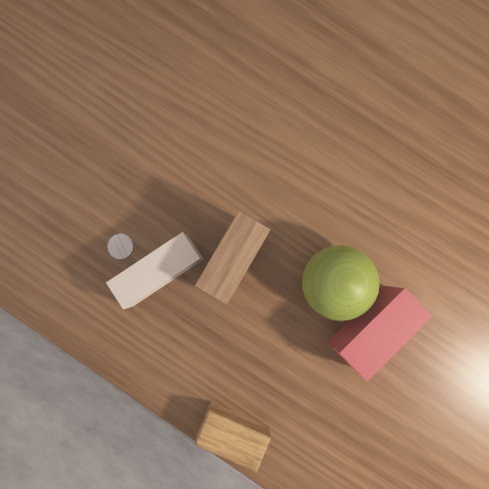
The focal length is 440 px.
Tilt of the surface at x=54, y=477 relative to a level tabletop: 90°
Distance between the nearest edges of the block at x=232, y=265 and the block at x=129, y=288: 10 mm
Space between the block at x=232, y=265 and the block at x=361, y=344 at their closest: 101 mm
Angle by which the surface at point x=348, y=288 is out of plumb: 83°
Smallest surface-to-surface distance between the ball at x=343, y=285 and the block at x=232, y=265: 44 mm
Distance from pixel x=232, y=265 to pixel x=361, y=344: 126 mm
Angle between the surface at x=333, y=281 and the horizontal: 23°
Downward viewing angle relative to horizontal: 87°
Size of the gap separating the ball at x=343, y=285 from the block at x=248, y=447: 117 mm
